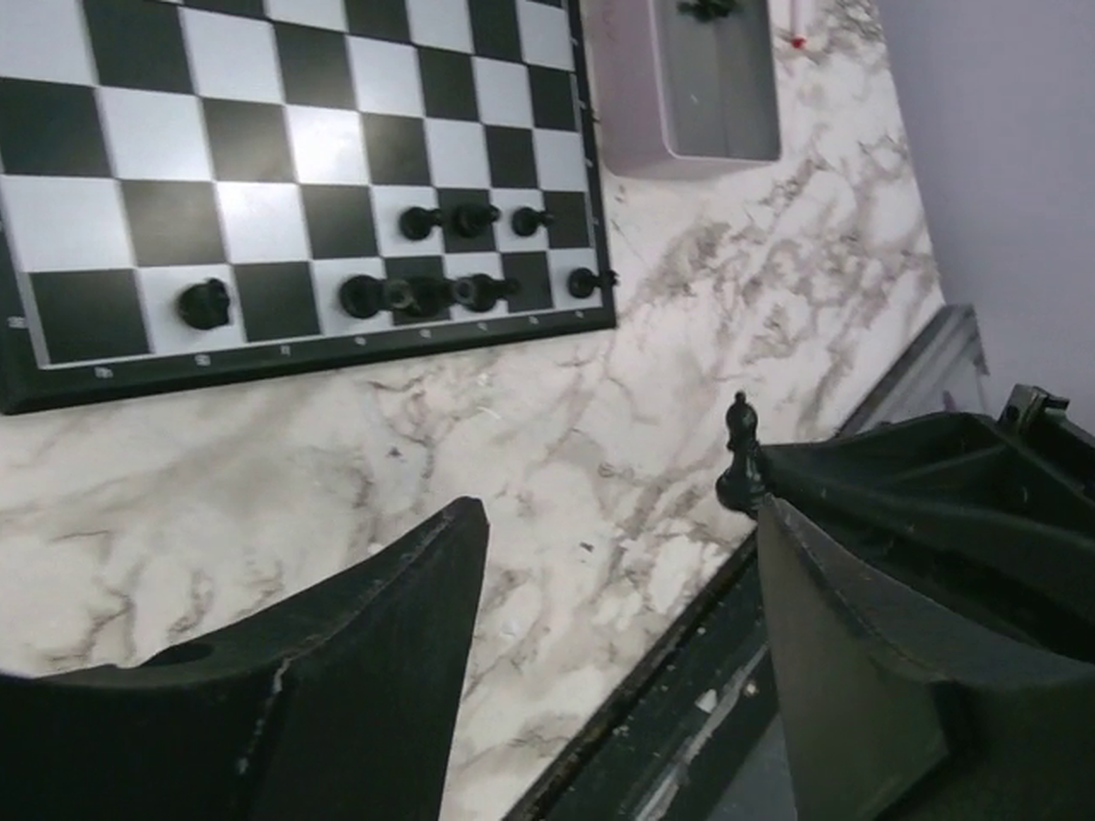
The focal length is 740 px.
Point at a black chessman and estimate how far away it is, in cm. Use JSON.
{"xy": [741, 488], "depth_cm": 22.4}
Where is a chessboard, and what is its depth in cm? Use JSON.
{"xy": [272, 189], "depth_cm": 29.9}
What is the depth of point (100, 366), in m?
0.262
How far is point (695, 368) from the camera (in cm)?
51.1
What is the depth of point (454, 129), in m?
0.355
